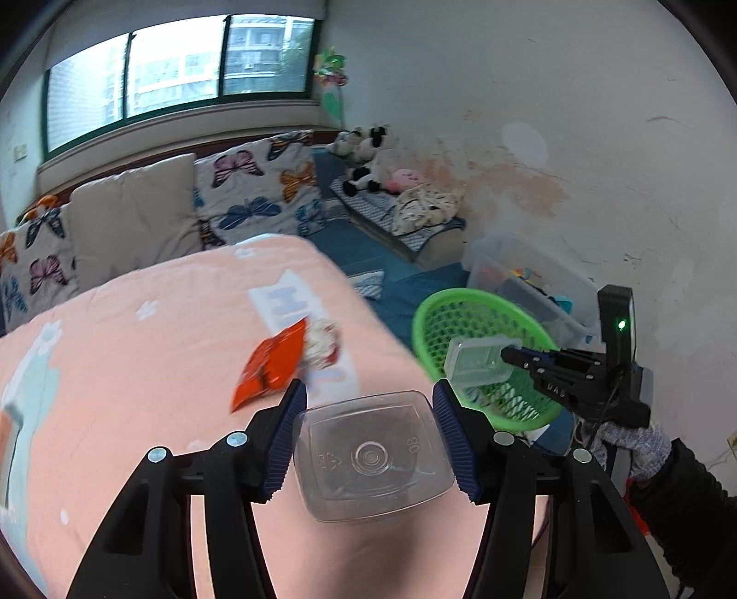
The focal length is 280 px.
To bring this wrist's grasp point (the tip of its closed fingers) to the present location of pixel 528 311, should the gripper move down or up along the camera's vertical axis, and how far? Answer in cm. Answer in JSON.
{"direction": "up", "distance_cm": 4.0}

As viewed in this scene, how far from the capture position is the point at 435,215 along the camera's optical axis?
0.989m

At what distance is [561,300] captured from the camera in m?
0.758

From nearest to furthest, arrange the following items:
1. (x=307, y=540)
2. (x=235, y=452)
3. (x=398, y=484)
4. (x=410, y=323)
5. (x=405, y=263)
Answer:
(x=235, y=452)
(x=398, y=484)
(x=307, y=540)
(x=410, y=323)
(x=405, y=263)

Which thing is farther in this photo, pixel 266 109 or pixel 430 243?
pixel 266 109

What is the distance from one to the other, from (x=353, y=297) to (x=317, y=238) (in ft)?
2.821

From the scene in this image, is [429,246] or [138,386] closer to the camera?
[138,386]

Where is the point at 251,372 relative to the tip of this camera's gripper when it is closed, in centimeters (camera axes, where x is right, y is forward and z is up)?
(-11.1, 12.1, -2.1)

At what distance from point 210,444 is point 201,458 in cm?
21.8

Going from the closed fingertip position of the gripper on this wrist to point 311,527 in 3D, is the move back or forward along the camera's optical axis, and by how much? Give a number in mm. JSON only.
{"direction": "forward", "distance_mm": 63}

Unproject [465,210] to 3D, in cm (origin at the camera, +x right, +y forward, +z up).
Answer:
(40.8, 107.9, 42.9)

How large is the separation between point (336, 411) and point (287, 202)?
46.07 inches

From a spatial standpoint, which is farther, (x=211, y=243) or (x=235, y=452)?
(x=211, y=243)

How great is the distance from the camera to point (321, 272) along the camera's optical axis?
480 millimetres

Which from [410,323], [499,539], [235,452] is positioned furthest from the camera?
[410,323]

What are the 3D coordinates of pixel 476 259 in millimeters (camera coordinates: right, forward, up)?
(313, 764, 155)

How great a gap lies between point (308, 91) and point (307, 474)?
7.526 feet

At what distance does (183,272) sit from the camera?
17.12 inches

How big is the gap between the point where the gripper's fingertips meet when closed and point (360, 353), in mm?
225

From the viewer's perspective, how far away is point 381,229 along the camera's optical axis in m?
1.173

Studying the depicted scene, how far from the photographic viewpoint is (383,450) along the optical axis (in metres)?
0.096

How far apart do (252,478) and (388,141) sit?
1.378 metres

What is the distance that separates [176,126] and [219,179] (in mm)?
894

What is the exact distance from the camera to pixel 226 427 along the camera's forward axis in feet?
0.831

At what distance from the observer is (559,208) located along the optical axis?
74.3cm

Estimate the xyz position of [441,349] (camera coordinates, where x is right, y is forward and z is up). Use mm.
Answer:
(144, 540, -69)

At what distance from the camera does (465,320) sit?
503 millimetres
